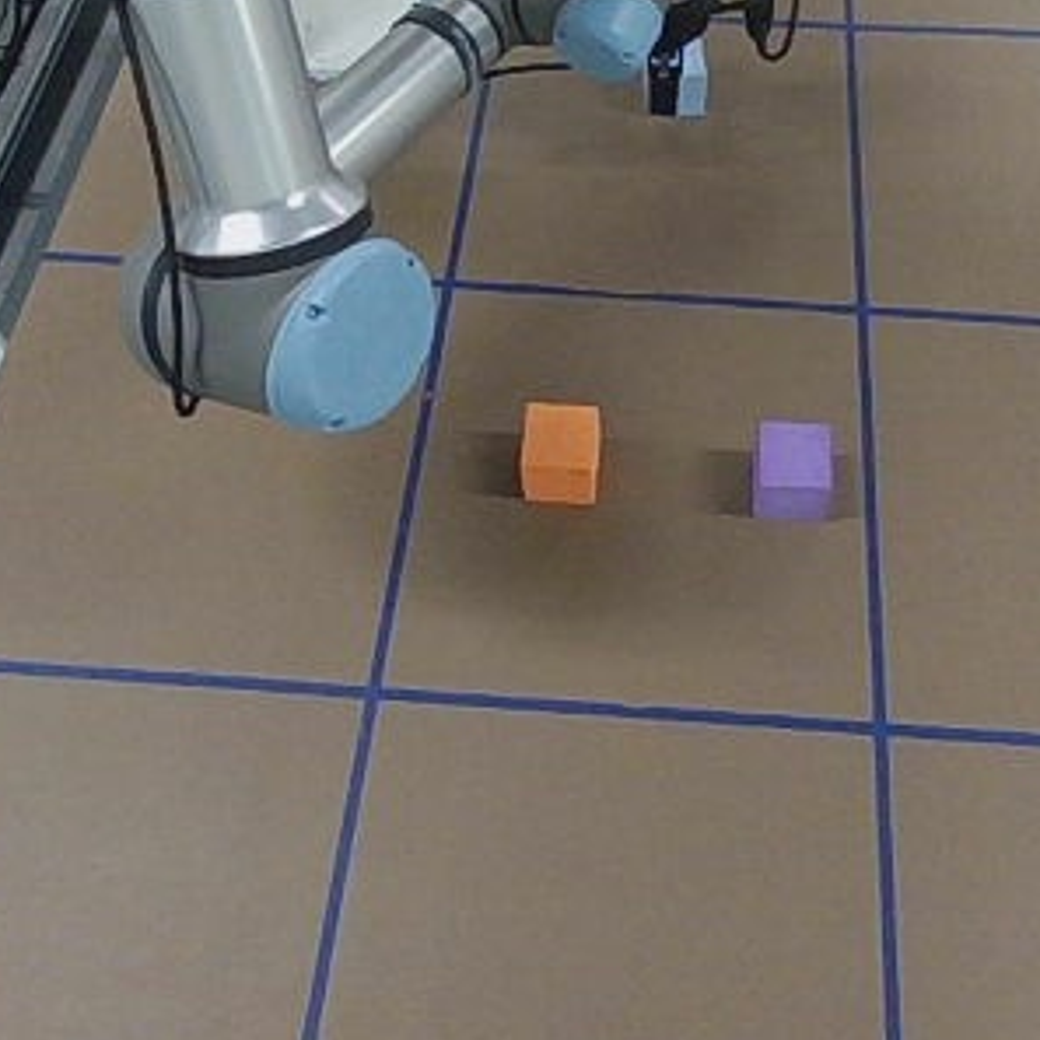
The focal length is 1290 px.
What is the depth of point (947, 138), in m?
1.360
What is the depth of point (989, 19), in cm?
146.4
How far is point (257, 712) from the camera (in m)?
1.010
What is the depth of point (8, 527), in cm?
109.6
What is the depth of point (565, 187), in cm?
131.4
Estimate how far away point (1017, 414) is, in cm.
116.6
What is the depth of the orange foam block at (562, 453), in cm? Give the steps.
Actual size ≈ 8.5 cm
Edge pixels: (562, 404), (562, 502)
Apparent size = 502 - 404 = 98 px
Distance = focal length × actual size / apparent size = 1290 × 8.5 / 98 = 111.9 cm
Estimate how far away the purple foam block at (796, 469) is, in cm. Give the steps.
Actual size ≈ 8.7 cm
Edge pixels: (796, 418), (796, 520)
Apparent size = 520 - 418 = 102 px
Distance = focal length × actual size / apparent size = 1290 × 8.7 / 102 = 110.0 cm
